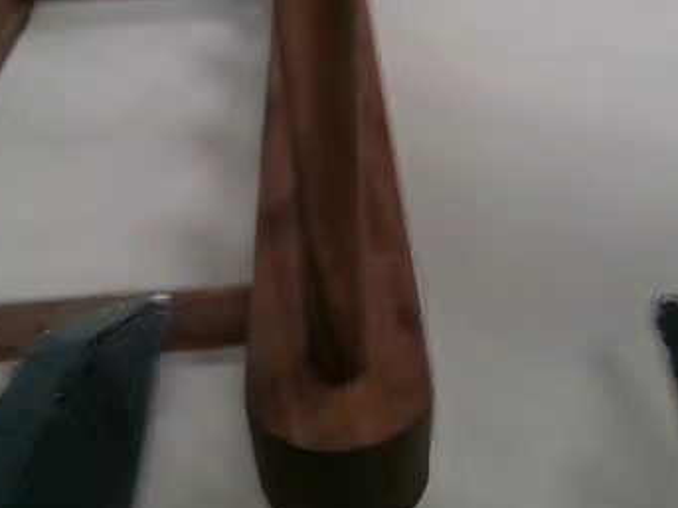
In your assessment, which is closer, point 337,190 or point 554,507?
point 337,190

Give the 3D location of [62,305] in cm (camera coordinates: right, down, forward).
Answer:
(-4.8, 0.9, 13.5)

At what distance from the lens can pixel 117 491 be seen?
0.275 ft

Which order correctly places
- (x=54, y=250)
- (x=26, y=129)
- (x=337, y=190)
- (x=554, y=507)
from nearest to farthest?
1. (x=337, y=190)
2. (x=554, y=507)
3. (x=54, y=250)
4. (x=26, y=129)

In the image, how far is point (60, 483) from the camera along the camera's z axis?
0.227 feet

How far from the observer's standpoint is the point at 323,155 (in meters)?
0.079

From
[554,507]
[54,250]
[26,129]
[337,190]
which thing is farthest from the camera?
[26,129]

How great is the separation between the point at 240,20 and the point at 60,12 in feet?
0.195

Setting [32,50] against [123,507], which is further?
[32,50]

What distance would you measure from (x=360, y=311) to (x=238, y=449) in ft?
0.113

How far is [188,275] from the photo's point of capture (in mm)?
146

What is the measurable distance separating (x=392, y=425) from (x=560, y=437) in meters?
0.034

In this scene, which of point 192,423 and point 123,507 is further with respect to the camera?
point 192,423

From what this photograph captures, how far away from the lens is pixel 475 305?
13.9cm

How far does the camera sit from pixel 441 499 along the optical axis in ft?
0.359

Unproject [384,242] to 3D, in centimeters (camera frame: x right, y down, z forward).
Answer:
(0.7, -0.2, 12.4)

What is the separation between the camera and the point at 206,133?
0.186 m

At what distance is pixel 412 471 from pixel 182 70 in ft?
0.469

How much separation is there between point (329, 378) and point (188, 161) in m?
0.091

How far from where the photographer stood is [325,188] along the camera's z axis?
0.268ft

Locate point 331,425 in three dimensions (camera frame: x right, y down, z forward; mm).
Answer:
(-1, 21, 97)

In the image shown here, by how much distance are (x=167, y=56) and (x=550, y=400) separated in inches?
5.80

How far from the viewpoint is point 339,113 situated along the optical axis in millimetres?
78
